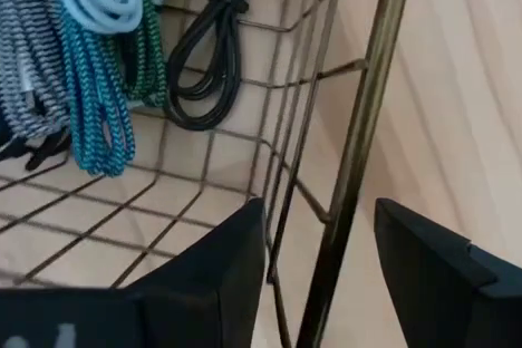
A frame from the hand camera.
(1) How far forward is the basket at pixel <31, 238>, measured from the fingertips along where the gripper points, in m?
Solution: 0.077 m
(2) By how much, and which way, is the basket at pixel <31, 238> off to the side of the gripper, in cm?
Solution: left 15.7 cm
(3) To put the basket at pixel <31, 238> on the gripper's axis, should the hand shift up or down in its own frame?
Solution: down
